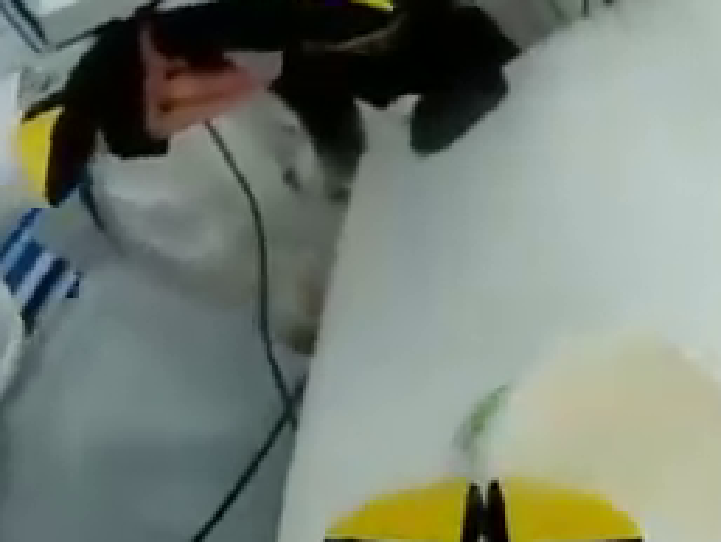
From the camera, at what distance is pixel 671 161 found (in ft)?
0.939

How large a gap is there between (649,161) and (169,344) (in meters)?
0.312

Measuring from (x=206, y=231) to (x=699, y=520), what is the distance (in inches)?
24.87

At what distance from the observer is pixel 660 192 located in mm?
278

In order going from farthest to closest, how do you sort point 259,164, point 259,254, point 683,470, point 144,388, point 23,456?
point 259,164 > point 259,254 > point 144,388 > point 23,456 > point 683,470

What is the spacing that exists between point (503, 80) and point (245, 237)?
0.363 m

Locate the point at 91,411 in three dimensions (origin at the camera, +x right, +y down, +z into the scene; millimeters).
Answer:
(-164, 86, 325)

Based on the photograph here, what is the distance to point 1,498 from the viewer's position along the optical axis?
0.278 meters

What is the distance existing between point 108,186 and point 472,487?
2.047 feet

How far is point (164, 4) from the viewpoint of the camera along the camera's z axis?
0.268m

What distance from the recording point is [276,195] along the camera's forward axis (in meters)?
0.783

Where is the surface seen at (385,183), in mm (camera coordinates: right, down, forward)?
(22, -77, 525)

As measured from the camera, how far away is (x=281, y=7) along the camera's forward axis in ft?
0.802

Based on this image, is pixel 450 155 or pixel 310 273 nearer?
pixel 450 155

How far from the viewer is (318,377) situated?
1.270 ft

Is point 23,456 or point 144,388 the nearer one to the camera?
point 23,456

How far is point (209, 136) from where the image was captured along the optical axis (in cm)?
70.2

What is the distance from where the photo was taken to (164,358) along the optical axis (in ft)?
1.185

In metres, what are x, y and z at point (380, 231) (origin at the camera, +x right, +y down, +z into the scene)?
(0.015, -0.031, 0.468)

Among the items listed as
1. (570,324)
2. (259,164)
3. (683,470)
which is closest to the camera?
(683,470)

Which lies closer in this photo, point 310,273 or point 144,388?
point 144,388

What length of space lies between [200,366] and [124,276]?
8.0 cm

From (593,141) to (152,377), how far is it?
31.4 cm
